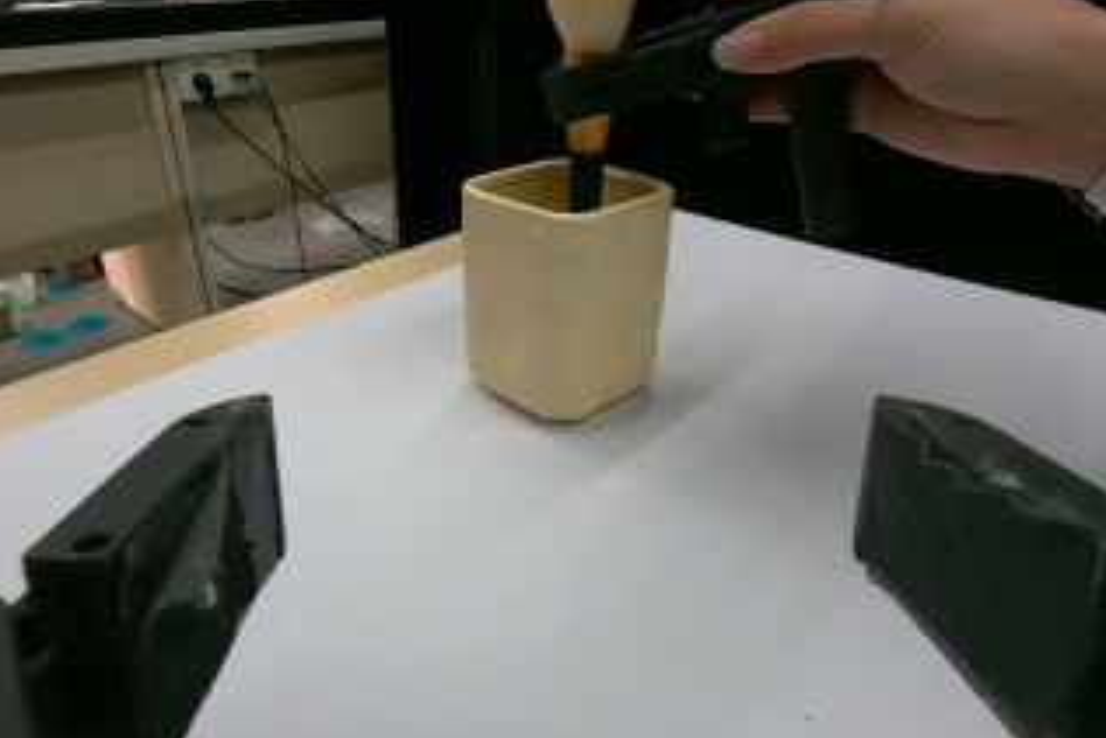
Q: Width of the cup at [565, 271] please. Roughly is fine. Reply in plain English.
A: The real-world width of the cup at [565, 271] is close to 4 in.
